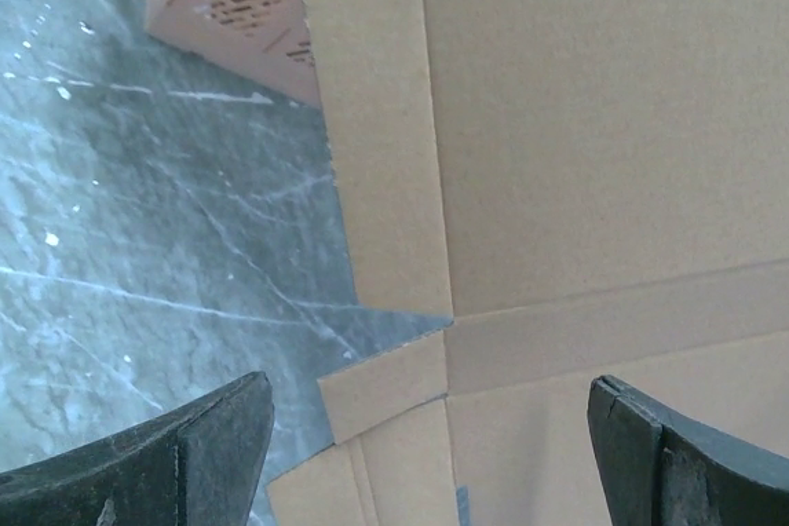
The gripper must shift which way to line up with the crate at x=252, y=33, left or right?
left
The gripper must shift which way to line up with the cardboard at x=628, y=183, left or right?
right
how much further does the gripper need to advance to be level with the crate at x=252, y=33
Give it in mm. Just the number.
387
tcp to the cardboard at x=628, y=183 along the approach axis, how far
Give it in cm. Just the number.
4.2
